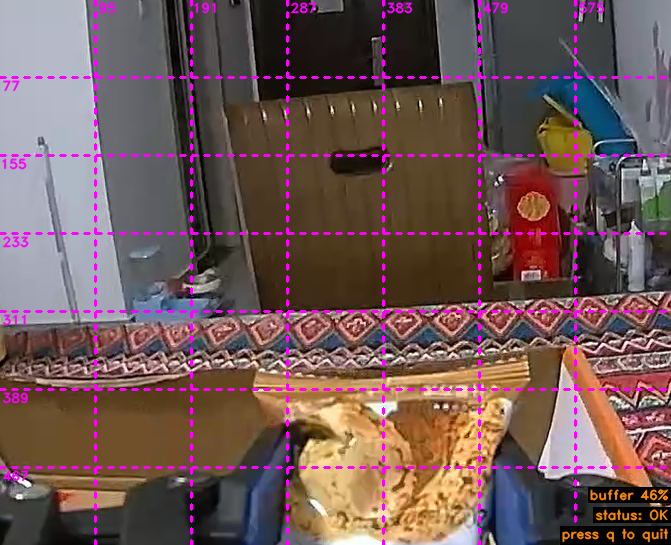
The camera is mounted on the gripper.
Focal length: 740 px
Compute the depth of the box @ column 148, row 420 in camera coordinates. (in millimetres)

Around 359 millimeters.

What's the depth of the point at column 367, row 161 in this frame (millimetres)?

Around 1133 millimeters.

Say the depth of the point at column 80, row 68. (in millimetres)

Around 2612 millimeters.

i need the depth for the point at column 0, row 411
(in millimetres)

Around 369 millimeters.

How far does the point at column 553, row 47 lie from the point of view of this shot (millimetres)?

Around 2784 millimeters.

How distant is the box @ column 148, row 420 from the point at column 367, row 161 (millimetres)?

Around 824 millimeters.

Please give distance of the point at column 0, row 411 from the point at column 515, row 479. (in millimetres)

Around 336 millimeters.

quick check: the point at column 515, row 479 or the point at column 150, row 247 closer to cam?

The point at column 515, row 479.

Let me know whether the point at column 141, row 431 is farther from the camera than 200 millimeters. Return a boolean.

True

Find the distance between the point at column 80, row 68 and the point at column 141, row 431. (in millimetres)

Around 2558 millimeters.

